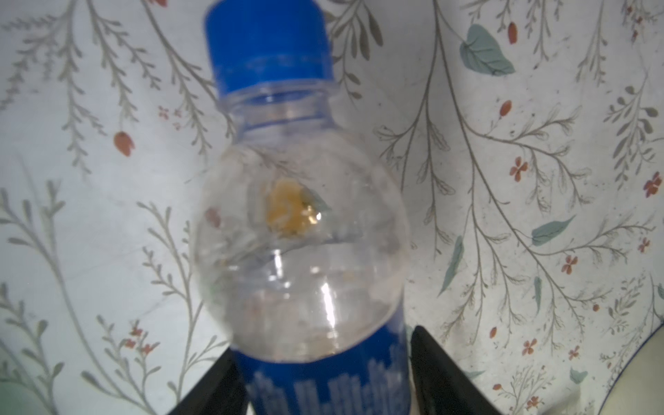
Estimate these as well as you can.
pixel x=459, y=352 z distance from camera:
0.151 m.
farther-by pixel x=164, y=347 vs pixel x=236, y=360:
0.028 m.
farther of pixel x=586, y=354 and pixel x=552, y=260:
Pixel x=586, y=354.
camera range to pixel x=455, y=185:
0.121 m.
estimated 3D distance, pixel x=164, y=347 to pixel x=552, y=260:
0.226 m.
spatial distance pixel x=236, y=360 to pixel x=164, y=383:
0.063 m.
